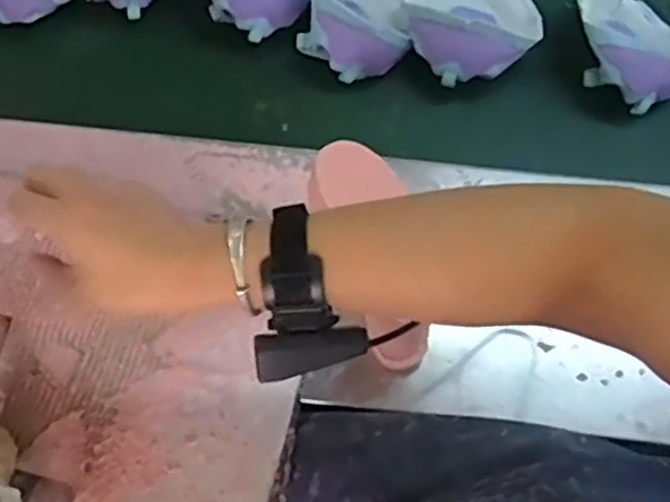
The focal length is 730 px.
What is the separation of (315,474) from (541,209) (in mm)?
308

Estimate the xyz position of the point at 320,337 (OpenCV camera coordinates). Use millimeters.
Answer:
(-9, 53, 451)

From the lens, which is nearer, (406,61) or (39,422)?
(39,422)

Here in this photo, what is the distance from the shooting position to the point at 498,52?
72.3 centimetres

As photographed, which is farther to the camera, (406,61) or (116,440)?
(406,61)

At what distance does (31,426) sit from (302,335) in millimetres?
294

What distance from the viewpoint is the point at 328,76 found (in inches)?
29.97

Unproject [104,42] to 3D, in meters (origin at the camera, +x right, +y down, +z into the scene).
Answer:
(-0.252, -0.227, 0.782)

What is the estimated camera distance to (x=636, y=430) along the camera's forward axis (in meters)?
0.624

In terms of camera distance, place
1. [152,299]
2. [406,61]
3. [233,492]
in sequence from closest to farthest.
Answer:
1. [152,299]
2. [233,492]
3. [406,61]

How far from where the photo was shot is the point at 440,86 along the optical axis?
0.753 metres

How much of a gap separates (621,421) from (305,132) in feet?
1.309

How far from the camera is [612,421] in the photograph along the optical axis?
2.071 ft

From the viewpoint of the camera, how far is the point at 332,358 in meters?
0.453

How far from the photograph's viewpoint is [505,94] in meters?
0.760

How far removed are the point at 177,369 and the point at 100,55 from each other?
14.63 inches

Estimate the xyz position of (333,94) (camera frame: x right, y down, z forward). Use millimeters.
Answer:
(-3, -164, 764)

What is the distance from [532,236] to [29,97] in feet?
1.913

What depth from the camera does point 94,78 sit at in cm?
76.9

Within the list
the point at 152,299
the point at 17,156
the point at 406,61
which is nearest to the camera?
the point at 152,299

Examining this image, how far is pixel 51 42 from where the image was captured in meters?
0.780

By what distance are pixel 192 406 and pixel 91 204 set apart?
0.234 m
